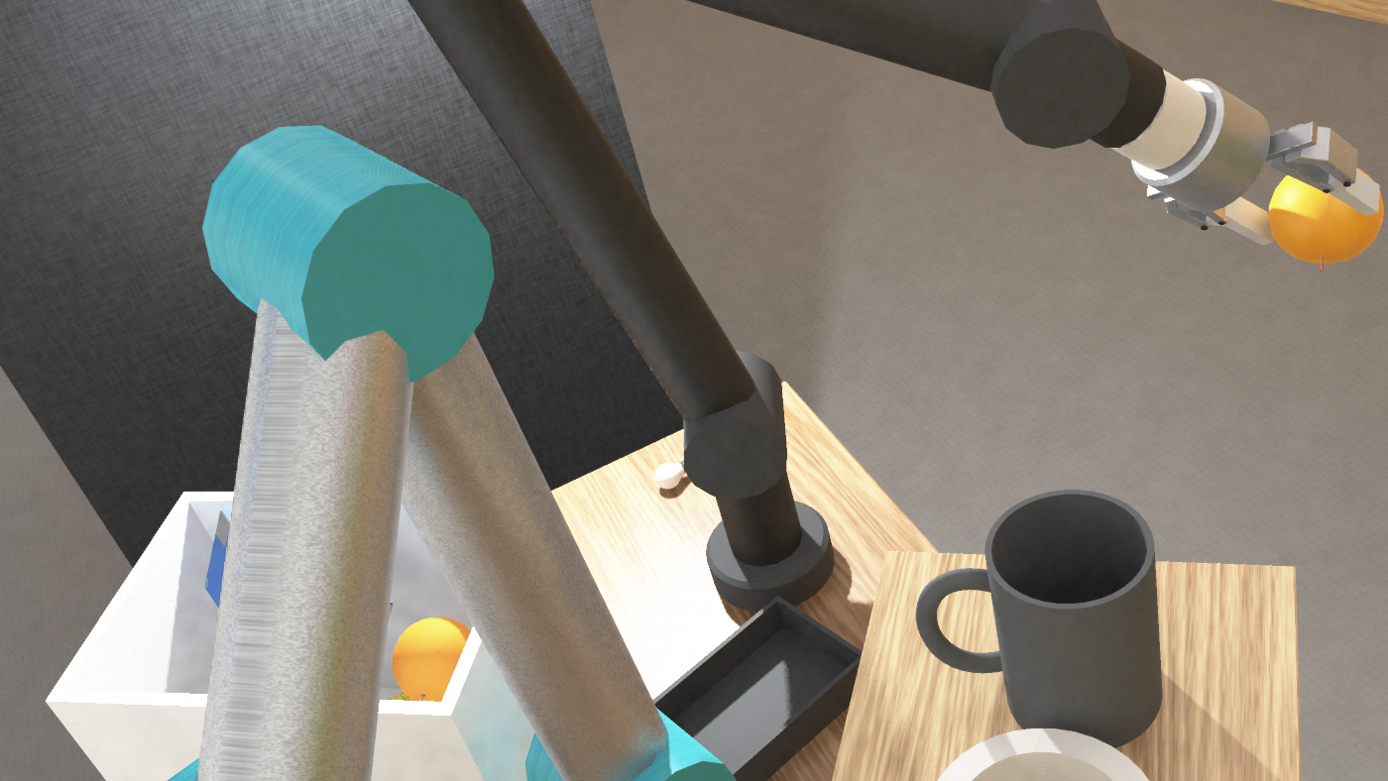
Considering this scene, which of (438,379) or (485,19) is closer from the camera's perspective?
(438,379)

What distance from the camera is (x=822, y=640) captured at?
45.50 inches

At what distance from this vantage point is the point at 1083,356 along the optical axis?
2597 millimetres

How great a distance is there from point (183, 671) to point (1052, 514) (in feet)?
2.331

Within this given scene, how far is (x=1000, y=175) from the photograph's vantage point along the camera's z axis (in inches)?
121.71

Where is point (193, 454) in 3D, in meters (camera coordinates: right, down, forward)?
(-0.545, 0.070, 1.637)

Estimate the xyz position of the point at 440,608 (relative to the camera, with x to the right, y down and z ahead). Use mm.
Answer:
(-195, 168, 1157)

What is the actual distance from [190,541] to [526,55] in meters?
0.470

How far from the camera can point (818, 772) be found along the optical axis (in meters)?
1.085

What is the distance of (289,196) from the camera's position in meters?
0.617

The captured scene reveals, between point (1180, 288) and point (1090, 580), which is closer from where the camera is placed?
point (1090, 580)

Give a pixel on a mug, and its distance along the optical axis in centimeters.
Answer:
(1065, 645), 65.5 centimeters

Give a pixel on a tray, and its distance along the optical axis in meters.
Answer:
(764, 691), 1.150 meters

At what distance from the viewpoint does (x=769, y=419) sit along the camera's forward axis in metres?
1.114

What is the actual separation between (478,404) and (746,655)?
54.4cm

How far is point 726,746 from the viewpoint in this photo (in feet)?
3.668

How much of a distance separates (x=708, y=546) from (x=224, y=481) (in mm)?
683

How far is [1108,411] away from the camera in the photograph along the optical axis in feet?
8.121

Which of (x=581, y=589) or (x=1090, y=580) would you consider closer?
(x=1090, y=580)
